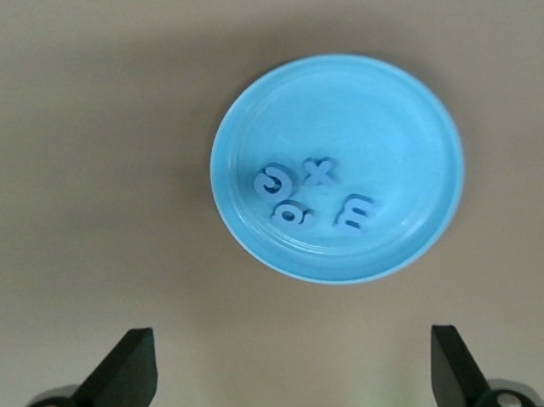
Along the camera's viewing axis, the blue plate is 0.380 m out.
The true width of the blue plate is 0.195 m.
